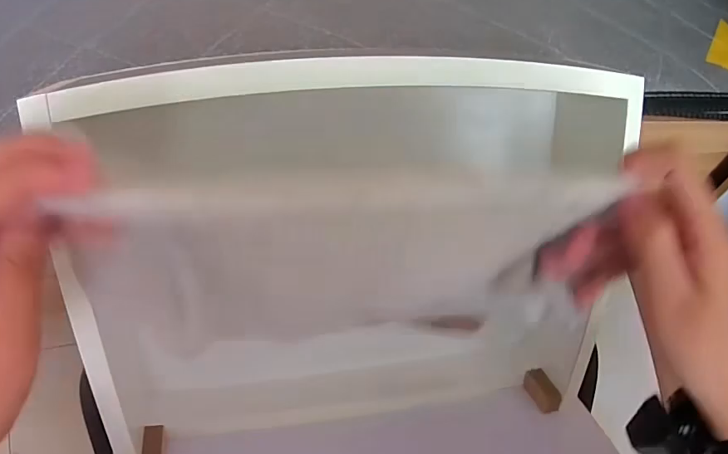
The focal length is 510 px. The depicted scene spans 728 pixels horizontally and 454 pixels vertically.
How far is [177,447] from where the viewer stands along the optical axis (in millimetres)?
333

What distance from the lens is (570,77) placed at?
28.0 cm

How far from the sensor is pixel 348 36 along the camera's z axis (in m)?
0.380

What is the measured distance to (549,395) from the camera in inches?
15.51

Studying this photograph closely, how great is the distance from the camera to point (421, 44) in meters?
0.383

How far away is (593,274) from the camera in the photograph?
24.2 centimetres

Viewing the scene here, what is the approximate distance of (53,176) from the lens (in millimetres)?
125
